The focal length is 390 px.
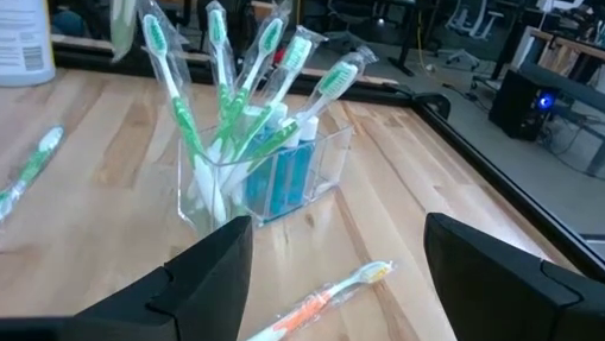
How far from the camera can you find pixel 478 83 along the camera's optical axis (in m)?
4.419

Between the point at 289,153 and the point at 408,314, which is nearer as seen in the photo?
the point at 408,314

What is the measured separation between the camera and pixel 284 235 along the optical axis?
362 mm

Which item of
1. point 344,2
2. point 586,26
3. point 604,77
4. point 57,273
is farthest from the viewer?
point 344,2

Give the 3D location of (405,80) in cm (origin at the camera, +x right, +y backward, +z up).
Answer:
(111.2, -415.1, 97.3)

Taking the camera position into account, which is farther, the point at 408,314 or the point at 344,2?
the point at 344,2

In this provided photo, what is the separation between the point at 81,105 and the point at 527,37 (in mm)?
3987

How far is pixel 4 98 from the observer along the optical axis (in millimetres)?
495

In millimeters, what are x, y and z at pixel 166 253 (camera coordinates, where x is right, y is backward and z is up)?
(-110, -315, -67)

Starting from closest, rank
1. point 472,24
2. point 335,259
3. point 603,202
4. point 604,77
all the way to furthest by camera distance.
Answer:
point 335,259 < point 603,202 < point 604,77 < point 472,24

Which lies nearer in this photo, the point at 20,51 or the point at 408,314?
the point at 408,314

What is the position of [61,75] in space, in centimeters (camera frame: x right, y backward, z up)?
(-36.7, -59.0, 14.5)

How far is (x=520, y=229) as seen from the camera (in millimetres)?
441

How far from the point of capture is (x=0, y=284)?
26.4 centimetres

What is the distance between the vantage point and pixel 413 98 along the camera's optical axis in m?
0.748

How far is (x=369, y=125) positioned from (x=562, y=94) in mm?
3192

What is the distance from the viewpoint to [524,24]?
12.000ft

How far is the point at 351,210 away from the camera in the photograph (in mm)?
416

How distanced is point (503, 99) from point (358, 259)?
3.489m

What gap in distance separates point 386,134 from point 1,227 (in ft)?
1.634

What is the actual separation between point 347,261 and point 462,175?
276 mm

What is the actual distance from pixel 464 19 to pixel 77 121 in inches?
216.44

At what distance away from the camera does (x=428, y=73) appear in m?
4.734
